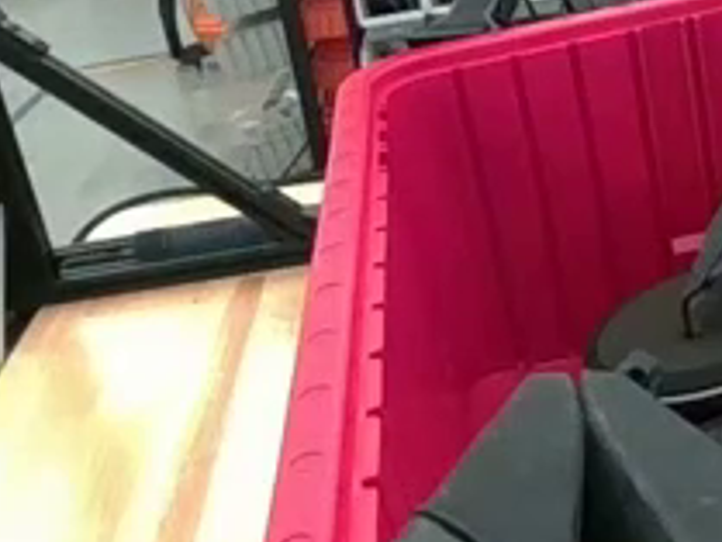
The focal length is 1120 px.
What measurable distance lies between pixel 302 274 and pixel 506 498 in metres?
0.80

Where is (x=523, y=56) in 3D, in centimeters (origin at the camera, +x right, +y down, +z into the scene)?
(8.9, -11.7, 60.1)

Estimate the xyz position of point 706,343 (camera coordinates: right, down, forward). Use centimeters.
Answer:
(14.5, 3.0, 45.9)

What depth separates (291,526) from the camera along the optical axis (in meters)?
0.27

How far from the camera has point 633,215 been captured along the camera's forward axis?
63.8cm

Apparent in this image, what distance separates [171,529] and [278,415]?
10.6 centimetres

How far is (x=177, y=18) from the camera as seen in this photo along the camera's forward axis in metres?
4.95

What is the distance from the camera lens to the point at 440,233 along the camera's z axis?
2.009 ft

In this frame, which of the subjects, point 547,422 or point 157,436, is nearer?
point 547,422

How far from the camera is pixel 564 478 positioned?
7.9 centimetres

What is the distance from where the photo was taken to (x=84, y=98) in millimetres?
852

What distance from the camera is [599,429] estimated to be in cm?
8.9

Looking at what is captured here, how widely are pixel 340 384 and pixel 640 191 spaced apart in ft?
1.18

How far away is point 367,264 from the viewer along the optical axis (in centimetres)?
39.8

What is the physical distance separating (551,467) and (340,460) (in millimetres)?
211

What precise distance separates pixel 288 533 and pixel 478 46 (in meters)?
0.39

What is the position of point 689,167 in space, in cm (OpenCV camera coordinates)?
(18.9, -5.9, 62.5)

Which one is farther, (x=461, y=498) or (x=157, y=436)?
(x=157, y=436)

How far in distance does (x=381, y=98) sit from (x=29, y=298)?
43.9cm

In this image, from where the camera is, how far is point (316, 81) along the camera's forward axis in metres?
2.98
